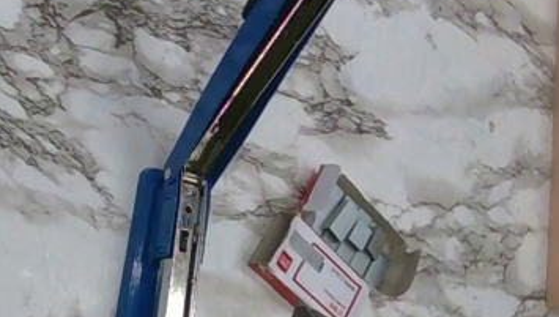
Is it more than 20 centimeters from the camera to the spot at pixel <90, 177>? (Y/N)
Y
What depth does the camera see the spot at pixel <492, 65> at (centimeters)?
It's roughly 53.9 centimeters from the lens.
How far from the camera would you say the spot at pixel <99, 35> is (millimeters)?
About 346 millimeters from the camera.
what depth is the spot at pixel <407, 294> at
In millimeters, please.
I'd estimate 453 millimeters.
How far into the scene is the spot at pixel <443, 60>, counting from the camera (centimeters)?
About 50.7 centimeters from the camera.
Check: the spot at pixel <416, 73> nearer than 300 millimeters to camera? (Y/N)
N
